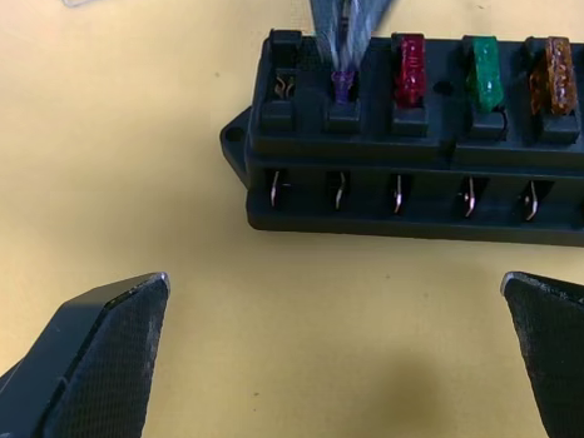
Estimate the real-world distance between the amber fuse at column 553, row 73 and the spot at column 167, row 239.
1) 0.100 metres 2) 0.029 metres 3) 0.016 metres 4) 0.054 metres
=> 1
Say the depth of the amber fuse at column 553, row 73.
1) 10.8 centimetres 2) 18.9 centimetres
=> 1
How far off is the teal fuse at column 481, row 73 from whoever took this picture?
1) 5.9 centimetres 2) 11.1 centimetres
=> 2
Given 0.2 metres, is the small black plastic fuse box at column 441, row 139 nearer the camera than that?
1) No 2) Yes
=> 2
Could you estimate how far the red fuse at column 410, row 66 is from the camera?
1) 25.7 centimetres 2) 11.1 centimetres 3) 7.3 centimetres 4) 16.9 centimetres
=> 2
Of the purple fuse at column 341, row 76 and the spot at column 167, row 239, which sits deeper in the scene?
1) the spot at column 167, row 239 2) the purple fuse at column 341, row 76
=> 1
